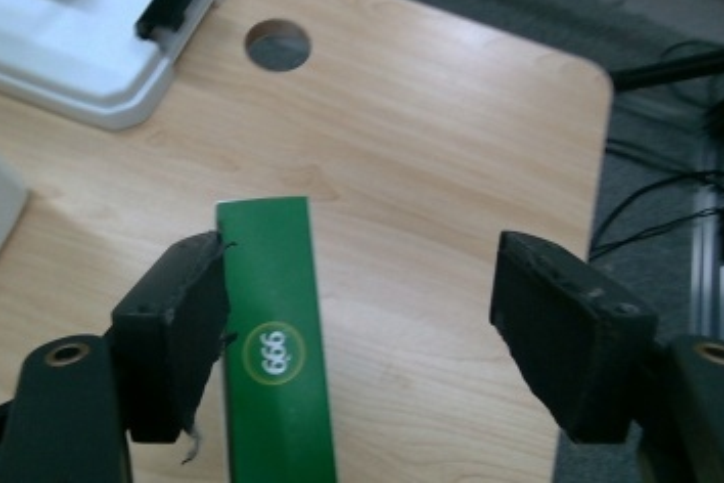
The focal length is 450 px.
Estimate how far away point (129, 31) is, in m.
0.285
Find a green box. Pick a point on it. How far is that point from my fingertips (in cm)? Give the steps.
Where the fingertips would meet: pixel (359, 263), depth ≈ 11.2 cm
Green box: pixel (279, 418), depth ≈ 11.3 cm
Ahead = object depth − fingertip depth = 11.3 − 11.2 = 0.1 cm
Right of the fingertips ≈ -2.0 cm
Down from the fingertips ≈ 4.0 cm
Straight-line distance = √(ahead² + right² + down²) = √(0.1² + (-2.0)² + 4.0²) = 4.5 cm
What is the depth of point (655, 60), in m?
1.199
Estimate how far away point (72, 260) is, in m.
0.262
